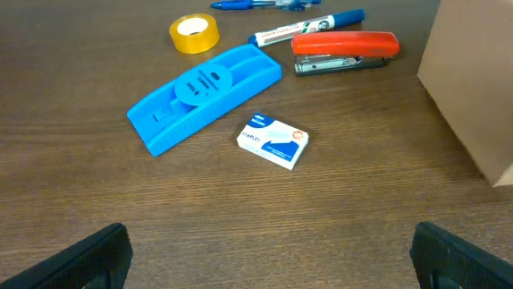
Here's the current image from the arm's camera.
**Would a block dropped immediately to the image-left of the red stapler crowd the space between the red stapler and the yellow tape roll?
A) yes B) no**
A

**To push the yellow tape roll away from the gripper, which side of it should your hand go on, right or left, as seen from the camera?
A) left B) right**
B

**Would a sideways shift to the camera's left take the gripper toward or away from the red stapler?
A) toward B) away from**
B

